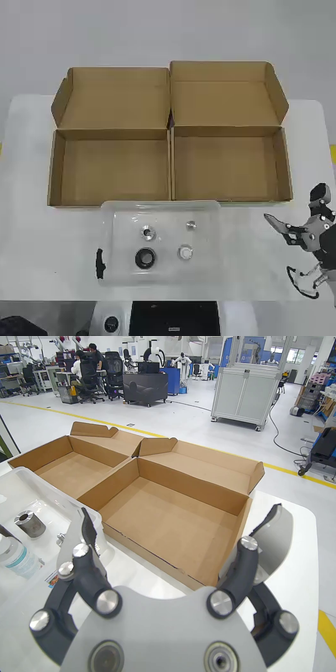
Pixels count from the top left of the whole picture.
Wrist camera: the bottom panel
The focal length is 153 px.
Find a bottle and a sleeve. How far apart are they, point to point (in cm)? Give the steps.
Bottle: pixel (8, 553), depth ≈ 22.0 cm
Sleeve: pixel (30, 523), depth ≈ 31.0 cm
Difference in the image plane ≈ 5.4 cm
Depth difference = 31.0 − 22.0 = 9.0 cm
Total distance = √(difference in the image plane² + depth difference²) = √(5.4² + 9.0²) = 10.5 cm
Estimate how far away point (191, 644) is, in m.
0.047
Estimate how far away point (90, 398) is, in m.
4.162
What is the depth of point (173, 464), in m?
0.447
